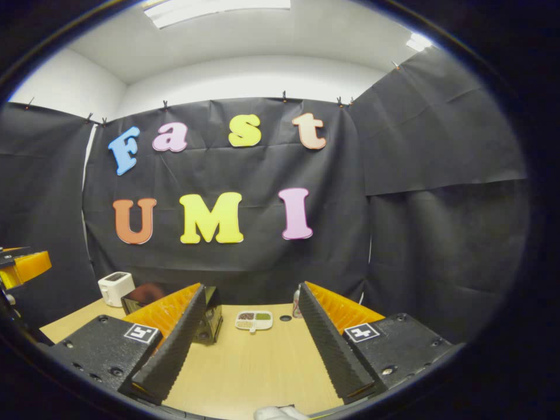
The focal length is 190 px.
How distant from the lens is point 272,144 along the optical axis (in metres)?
1.03

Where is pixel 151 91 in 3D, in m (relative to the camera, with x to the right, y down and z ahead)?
(-1.066, -1.239, 1.022)

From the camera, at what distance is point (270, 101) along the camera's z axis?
108.5 cm

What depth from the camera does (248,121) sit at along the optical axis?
3.425ft

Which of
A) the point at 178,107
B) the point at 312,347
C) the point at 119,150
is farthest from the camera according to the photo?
the point at 178,107

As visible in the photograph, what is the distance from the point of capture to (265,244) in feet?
3.04

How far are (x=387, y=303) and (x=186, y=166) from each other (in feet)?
4.60

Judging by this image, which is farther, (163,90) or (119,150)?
(163,90)

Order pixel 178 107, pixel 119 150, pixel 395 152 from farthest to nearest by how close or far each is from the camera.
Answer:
pixel 178 107 → pixel 119 150 → pixel 395 152

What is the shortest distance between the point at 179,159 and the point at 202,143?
180 mm

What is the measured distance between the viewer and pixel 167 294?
0.55 m

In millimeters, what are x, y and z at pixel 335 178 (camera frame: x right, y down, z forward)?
(319, -198, 1012)

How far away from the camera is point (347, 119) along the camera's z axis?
3.493 ft

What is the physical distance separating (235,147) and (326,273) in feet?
3.12

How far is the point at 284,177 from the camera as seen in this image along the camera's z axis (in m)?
0.99

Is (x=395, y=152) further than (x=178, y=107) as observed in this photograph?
No

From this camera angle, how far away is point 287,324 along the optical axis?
0.66 meters

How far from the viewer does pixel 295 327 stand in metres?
0.62

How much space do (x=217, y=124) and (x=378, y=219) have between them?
113.7cm

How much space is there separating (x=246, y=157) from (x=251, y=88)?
0.70 metres

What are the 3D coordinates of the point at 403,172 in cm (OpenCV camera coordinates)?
(57.5, -19.3, 69.9)

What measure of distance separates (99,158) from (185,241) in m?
1.05

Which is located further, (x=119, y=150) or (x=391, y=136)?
(x=119, y=150)
